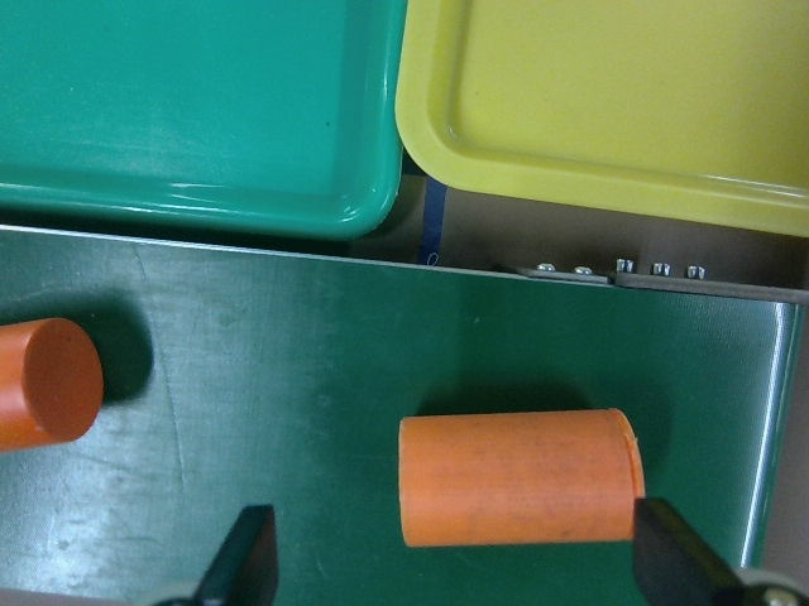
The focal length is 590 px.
The forward distance from the fingertips along the gripper's axis to the orange cylinder at (521,476) is 4 centimetres.
For the fingers to line up with the orange cylinder at (521,476), the hand should shift 3 centimetres right.
